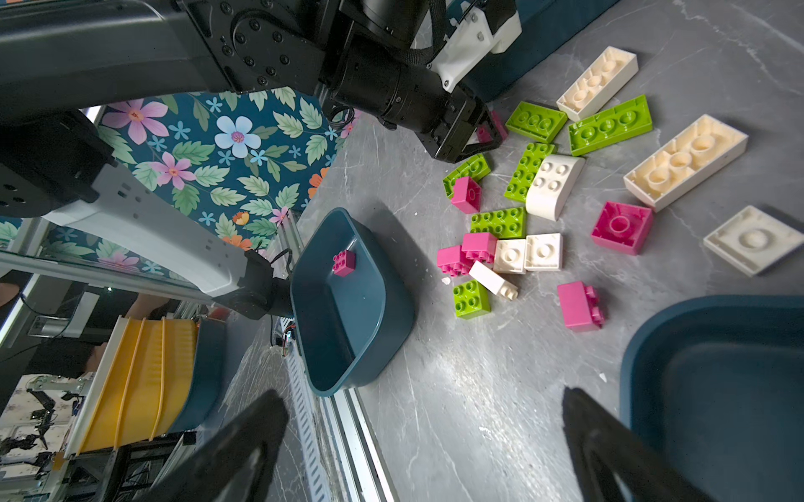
Drag the pink lego seen at (582,312) horizontally toward the nearest side edge of the frame. Which of its sides is at the front, left or right? Right
Which side edge of the image, left or right, would the pink lego seen at (582,312) reach if pushed sideways along the longest route out? Left
